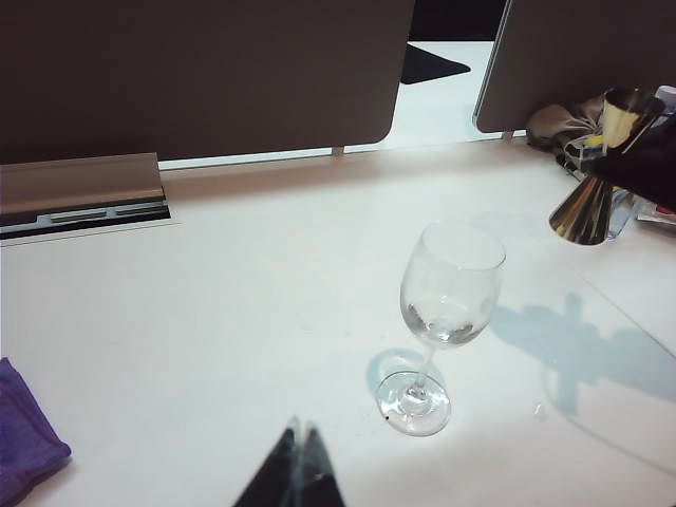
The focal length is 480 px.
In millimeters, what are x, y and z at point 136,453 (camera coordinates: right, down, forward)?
(-182, 172, 417)

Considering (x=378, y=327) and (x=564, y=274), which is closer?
(x=378, y=327)

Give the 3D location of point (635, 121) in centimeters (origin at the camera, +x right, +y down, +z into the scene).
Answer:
(21.7, -10.0, 36.3)

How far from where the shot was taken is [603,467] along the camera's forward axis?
0.456m

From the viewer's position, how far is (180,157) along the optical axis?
77.5cm

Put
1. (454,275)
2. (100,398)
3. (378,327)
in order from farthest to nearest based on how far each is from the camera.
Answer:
(378,327) > (100,398) > (454,275)

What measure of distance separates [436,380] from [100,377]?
0.340 metres

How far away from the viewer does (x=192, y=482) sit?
403mm

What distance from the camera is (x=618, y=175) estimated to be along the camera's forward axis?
0.385m

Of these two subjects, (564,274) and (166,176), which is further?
(166,176)

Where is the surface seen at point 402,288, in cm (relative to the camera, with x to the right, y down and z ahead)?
(4.5, 2.7, 38.4)

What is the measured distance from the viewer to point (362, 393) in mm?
491

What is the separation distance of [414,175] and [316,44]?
11.15 inches

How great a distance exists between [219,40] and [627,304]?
2.216 feet

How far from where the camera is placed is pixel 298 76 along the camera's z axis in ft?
2.521

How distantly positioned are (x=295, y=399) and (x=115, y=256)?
0.315 metres

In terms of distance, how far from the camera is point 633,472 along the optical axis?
0.454 meters

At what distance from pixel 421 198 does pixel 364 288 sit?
0.268 metres

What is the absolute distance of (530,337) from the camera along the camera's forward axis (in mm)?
584

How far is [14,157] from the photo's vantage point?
67.3cm

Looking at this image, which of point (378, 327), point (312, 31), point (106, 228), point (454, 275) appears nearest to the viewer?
point (454, 275)

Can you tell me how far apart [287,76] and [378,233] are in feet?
0.956

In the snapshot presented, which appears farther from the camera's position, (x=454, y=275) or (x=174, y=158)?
(x=174, y=158)
